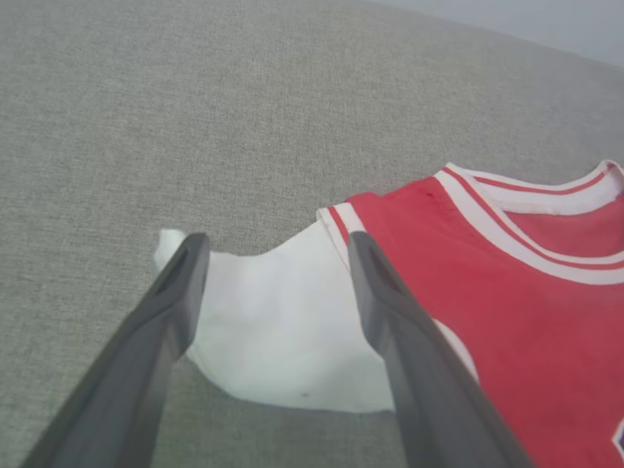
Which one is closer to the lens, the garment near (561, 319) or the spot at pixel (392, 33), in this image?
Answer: The garment near (561, 319)
